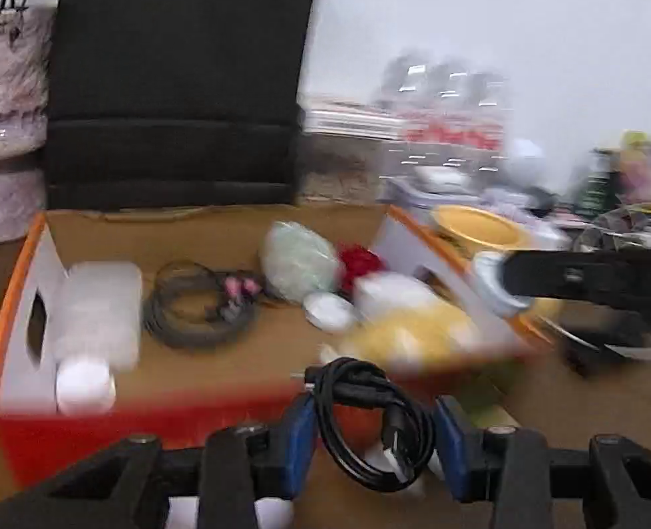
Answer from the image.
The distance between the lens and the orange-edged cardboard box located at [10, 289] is 26 cm.
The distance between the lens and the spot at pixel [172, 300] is 39 cm.
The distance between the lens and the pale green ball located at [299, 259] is 41 cm.
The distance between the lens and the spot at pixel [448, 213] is 47 cm.
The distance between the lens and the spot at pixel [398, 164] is 60 cm.
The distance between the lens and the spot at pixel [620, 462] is 7 cm.
